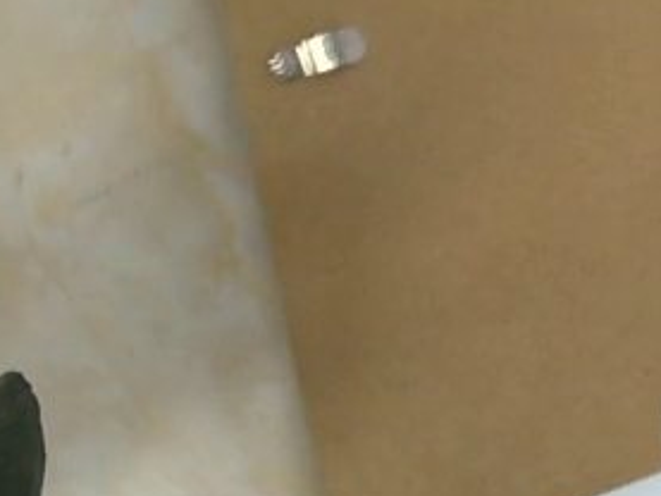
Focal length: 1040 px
Operator: Tell me which of the spot at (x=657, y=32) and the spot at (x=5, y=456) is more distant from the lens.
Robot: the spot at (x=657, y=32)
Operator: Find the distance between the spot at (x=5, y=456) and the spot at (x=29, y=292). Answer in centimeters. Roughly is fine.
Robot: 9 centimetres
Operator: Work out how far the spot at (x=657, y=32) is from the spot at (x=402, y=175). Answer in centimeters. Roughly is fine.
Robot: 8 centimetres
Operator: Please tell me the depth of the spot at (x=402, y=175) as seen from the camera. Answer in centimeters. Roughly is fine.
Robot: 23 centimetres
Operator: I'd like to know the distance between the spot at (x=282, y=494) and the spot at (x=399, y=318). Answer in centimeters. Roughly is fine.
Robot: 5 centimetres
